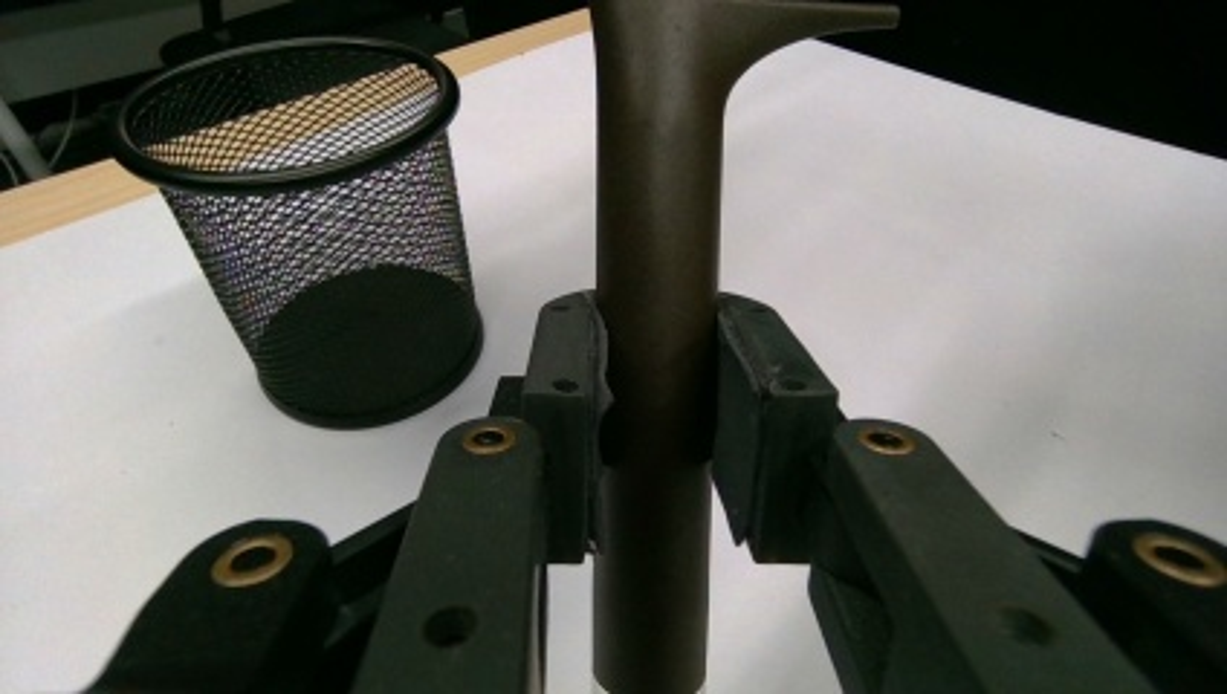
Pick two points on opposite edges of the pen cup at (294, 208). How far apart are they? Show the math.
True size ≈ 12.4 cm
Edge pixels: (277, 44), (317, 424)
Size in pixels = √((317 − 277)² + (424 − 44)²) = 382 px
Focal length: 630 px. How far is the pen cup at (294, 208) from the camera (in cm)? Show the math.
Depth = focal length × true size / size in pixels = 630 × 12.4 / 382 = 20.5 cm
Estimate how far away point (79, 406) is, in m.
0.219
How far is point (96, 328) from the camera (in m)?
0.246
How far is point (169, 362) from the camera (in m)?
0.234
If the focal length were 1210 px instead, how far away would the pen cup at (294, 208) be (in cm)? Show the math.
Depth = focal length × true size / size in pixels = 1210 × 12.4 / 382 = 39.3 cm
